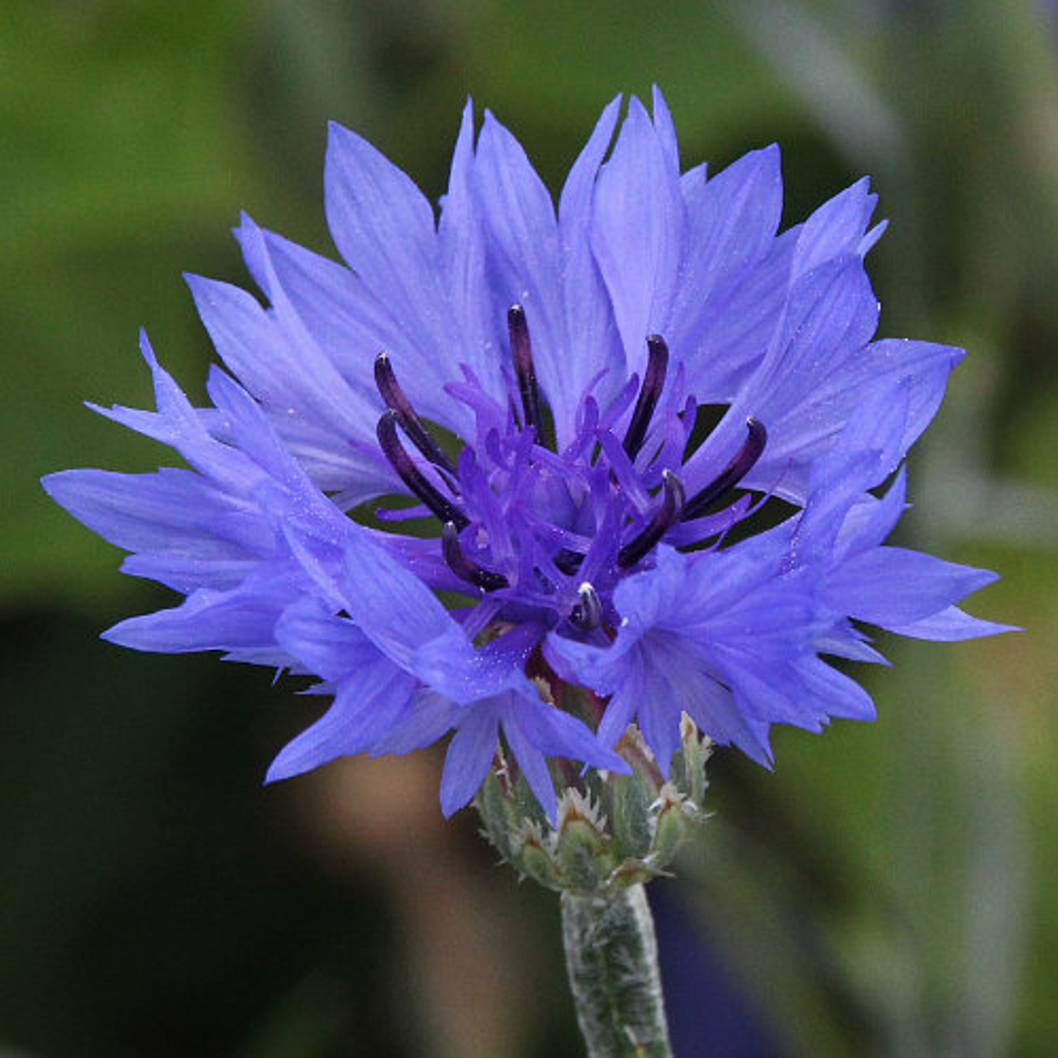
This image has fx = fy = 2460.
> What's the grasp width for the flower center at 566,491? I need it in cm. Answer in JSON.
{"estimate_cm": 1.5}
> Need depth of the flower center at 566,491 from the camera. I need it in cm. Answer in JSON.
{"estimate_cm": 10.5}
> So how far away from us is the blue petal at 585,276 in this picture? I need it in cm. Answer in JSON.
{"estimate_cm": 10.7}
